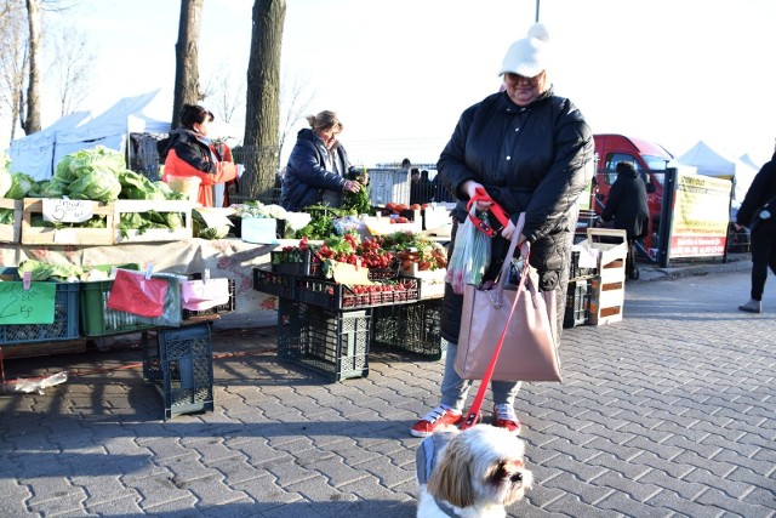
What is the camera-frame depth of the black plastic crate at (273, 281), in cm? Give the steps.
Opposite edges: (252, 278), (297, 289)
Actual size across the view: about 36.7 cm
Size in pixels = sqrt((297 - 252)^2 + (289 - 278)^2) = 46 px
Focal length: about 640 px
Depth = focal length * actual size / size in pixels = 640 * 36.7 / 46 = 510.6 cm
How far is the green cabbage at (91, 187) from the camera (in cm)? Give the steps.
Opposite edges: (70, 183), (121, 190)
Actual size across the view: about 35.3 cm
Size in pixels = sqrt((121 - 70)^2 + (190 - 183)^2) = 51 px
Depth = focal length * actual size / size in pixels = 640 * 35.3 / 51 = 443.0 cm
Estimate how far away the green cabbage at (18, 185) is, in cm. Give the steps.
Opposite edges: (4, 197), (36, 183)
Actual size across the view: about 23.7 cm
Size in pixels = sqrt((36 - 4)^2 + (197 - 183)^2) = 35 px
Depth = focal length * actual size / size in pixels = 640 * 23.7 / 35 = 433.4 cm
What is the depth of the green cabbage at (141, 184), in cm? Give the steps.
Opposite edges: (119, 195), (165, 196)
Actual size across the view: about 34.1 cm
Size in pixels = sqrt((165 - 119)^2 + (196 - 195)^2) = 46 px
Depth = focal length * actual size / size in pixels = 640 * 34.1 / 46 = 474.4 cm
